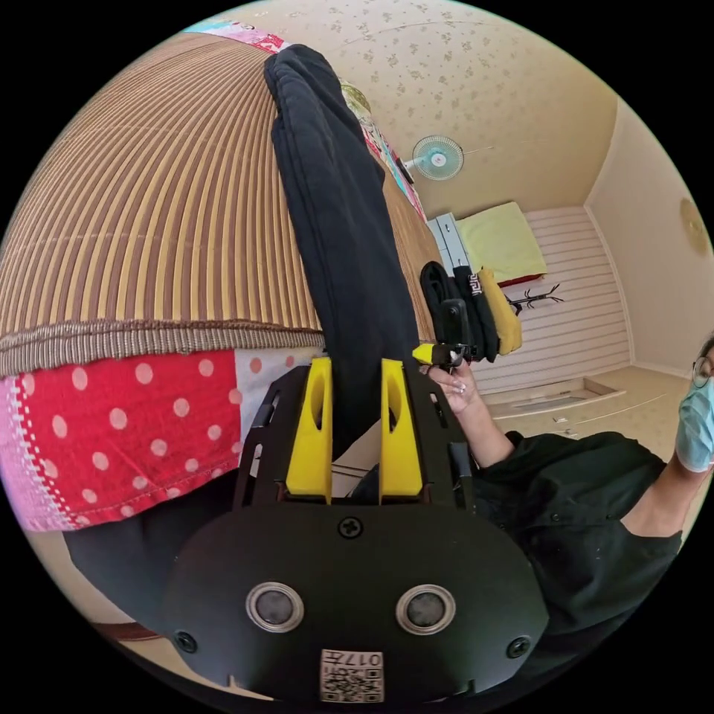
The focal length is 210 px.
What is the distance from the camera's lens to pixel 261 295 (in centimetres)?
16.4

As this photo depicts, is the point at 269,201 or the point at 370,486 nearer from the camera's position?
the point at 269,201

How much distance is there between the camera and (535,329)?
2.649 m

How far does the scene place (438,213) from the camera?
2.654 m

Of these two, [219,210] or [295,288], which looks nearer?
[219,210]

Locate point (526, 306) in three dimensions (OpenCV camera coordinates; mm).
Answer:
(2666, -963, 2672)

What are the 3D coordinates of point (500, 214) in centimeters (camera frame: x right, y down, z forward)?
(219.2, -237.1, 233.5)

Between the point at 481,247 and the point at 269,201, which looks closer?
the point at 269,201

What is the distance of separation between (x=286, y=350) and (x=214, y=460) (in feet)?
0.383

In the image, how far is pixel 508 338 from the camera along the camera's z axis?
3.217 feet

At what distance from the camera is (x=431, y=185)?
2.076 m

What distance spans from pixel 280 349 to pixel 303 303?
0.196 feet

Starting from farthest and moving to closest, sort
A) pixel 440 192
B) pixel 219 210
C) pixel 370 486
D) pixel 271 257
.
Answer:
pixel 440 192, pixel 370 486, pixel 271 257, pixel 219 210

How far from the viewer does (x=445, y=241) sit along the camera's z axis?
8.980 feet

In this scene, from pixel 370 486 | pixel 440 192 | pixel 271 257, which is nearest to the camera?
pixel 271 257

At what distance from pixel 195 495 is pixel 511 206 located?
420.1 centimetres

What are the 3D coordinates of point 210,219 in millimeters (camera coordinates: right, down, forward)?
(-123, -120, 121)

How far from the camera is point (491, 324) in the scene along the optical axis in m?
0.942

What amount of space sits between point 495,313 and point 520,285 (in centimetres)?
273.5

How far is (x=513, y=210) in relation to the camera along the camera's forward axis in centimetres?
220.3

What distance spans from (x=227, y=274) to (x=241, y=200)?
9.2 centimetres

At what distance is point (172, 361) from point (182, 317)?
0.092 feet

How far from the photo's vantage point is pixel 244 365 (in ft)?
0.492
